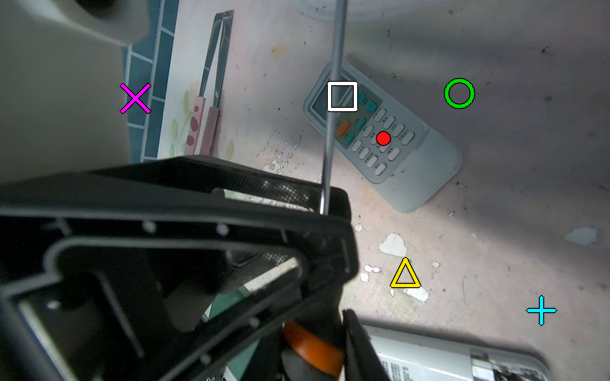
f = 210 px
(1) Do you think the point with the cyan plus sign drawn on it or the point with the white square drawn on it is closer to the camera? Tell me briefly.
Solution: It's the point with the cyan plus sign drawn on it.
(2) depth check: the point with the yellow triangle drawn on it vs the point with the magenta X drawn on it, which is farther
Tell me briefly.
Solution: The point with the magenta X drawn on it lies farther out.
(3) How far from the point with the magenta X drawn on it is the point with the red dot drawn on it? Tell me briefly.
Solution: approx 51.3 cm
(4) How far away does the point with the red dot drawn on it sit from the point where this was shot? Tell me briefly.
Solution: The point with the red dot drawn on it sits about 16.3 cm away.
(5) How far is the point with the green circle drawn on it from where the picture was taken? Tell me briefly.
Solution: Looks like 14.8 cm.
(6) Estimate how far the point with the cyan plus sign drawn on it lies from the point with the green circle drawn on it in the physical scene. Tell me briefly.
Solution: ~13.6 cm
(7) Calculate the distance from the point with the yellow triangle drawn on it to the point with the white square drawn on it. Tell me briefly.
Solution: It's about 14.3 cm.
